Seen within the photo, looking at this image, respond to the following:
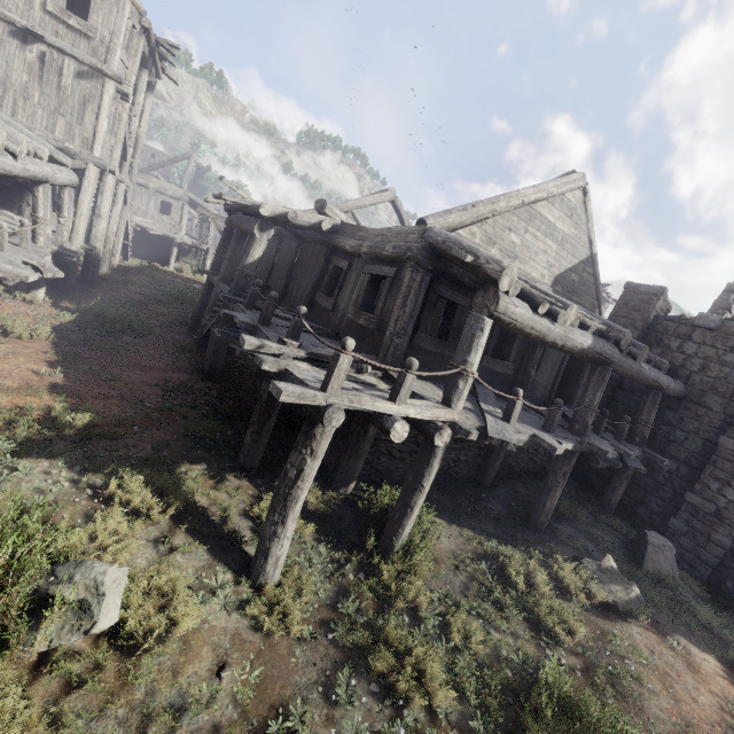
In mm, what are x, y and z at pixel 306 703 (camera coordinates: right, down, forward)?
(-677, 3783, 4125)

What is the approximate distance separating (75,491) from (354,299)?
6.69 meters

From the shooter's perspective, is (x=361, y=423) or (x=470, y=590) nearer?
(x=470, y=590)

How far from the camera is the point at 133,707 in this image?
3518 mm

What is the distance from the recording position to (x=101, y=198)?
15.0 metres

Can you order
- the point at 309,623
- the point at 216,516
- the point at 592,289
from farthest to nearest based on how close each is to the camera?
the point at 592,289 > the point at 216,516 > the point at 309,623

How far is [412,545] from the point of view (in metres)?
6.67

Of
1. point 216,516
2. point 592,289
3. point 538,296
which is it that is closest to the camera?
point 216,516

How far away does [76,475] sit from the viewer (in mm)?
5277

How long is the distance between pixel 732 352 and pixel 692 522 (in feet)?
17.9

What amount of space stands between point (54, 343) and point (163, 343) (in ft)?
10.3

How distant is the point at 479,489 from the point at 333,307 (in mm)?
6694

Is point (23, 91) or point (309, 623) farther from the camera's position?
point (23, 91)

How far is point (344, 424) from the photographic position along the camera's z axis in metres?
8.55

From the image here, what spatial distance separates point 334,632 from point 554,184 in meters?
10.5

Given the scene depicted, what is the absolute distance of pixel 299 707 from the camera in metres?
4.02

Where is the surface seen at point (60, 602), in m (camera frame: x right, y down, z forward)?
(-2.90, 2.23, 3.47)

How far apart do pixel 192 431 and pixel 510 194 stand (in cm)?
883

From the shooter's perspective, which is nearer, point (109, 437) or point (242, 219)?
point (109, 437)

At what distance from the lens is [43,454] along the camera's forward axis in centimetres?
532

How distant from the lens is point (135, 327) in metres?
12.2

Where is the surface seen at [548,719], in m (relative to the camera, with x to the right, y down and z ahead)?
(2.24, 4.35, 4.52)

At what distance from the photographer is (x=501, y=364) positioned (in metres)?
9.86
